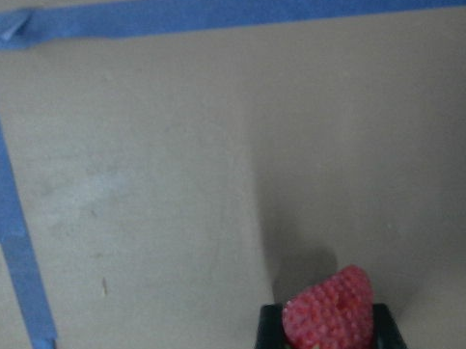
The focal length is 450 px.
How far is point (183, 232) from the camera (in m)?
0.15
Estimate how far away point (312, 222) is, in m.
0.15
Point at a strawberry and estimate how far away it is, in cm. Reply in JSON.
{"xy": [328, 325], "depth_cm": 13.1}
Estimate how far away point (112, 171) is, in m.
0.14
